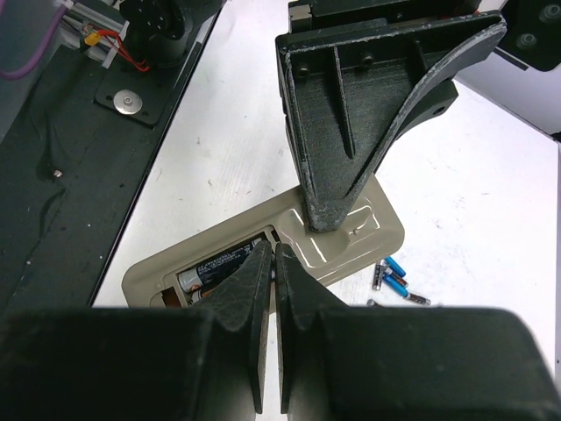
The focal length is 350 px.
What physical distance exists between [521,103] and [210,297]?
849 mm

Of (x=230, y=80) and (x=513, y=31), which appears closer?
(x=513, y=31)

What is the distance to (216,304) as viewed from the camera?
0.08m

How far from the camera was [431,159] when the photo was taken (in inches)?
21.89

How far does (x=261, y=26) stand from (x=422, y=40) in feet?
1.28

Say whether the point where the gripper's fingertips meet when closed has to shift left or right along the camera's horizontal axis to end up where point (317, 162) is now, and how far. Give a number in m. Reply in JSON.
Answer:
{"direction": "right", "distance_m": 0.020}

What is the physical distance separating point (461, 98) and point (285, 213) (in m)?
0.60

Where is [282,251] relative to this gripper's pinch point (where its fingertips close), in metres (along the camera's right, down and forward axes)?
(0.004, -0.003, -0.018)

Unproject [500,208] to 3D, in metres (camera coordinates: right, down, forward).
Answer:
(0.389, -0.002, 0.598)

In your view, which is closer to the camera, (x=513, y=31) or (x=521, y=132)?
(x=513, y=31)

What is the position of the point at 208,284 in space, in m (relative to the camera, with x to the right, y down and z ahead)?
(-0.032, 0.035, 0.159)

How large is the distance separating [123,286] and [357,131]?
13.1cm

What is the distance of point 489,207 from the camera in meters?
0.59

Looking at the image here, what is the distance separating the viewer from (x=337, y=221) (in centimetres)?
14.8

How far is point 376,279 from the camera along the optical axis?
1.519ft

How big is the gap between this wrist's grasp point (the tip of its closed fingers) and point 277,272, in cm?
3.2

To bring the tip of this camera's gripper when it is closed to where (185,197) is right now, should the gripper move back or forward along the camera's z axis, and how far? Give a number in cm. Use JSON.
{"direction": "forward", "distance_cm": 24.5}

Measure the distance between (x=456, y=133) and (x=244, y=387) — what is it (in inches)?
24.99

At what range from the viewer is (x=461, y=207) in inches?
22.03

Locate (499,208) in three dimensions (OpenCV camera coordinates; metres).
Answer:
(0.384, -0.002, 0.596)

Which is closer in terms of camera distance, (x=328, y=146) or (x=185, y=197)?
(x=328, y=146)

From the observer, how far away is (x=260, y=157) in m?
0.44

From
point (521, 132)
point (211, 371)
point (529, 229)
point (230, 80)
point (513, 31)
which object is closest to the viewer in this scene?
point (211, 371)

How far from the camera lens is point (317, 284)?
0.10m

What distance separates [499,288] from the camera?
1.821 feet

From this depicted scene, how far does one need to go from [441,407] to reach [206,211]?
0.38 metres

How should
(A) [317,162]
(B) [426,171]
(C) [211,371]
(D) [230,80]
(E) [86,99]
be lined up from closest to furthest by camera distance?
(C) [211,371], (A) [317,162], (E) [86,99], (D) [230,80], (B) [426,171]
